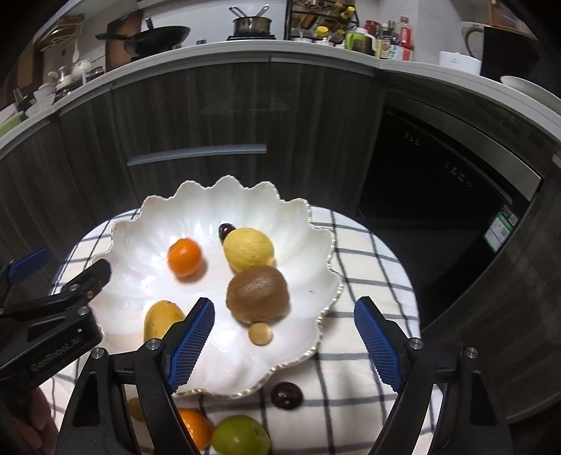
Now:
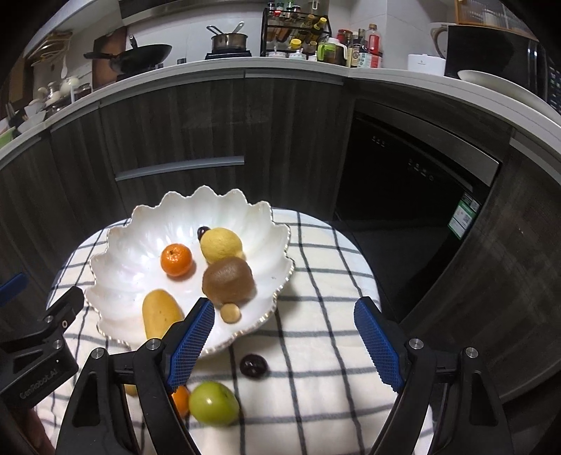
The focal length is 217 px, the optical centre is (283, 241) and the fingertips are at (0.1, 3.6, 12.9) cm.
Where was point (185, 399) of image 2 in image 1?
[207, 433]
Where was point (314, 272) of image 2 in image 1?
[352, 283]
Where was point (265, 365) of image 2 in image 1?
[300, 395]
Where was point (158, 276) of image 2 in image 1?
[170, 280]
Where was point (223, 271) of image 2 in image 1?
[255, 285]
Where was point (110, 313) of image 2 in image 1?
[114, 326]
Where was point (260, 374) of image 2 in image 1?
[294, 406]
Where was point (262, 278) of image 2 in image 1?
[297, 290]
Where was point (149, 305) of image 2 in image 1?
[157, 315]
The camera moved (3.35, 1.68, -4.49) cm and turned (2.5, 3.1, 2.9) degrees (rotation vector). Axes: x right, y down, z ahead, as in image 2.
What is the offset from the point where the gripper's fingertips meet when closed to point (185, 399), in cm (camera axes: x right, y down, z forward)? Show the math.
Match in image 1: (207, 433)
Lens distortion: too large to triangulate
Depth: about 15.3 cm
Right of the camera: about -9.6 cm
Down from the camera: about 15.5 cm
From the fingertips = (right, down, depth) - fingertips = (-9.6, 15.5, 15.3) - (0.1, 3.6, 12.9) = (-9.7, 11.9, 2.4) cm
Would closing now pinch that exact spot? no
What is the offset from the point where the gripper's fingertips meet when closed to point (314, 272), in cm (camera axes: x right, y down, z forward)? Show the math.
Match in image 1: (352, 283)
Lens distortion: too large to triangulate
Depth: about 31.8 cm
Right of the camera = (x - centre x) * depth / focal length = (314 - 283) * 31.8 / 217 = 4.5 cm
Down from the camera = (y - centre y) * depth / focal length = (272 - 241) * 31.8 / 217 = 4.5 cm
From the fingertips = (right, down, depth) - fingertips = (4.5, 4.5, 31.8) - (0.1, 3.6, 12.9) = (4.4, 0.9, 18.9) cm
Would closing now pinch that exact spot? no
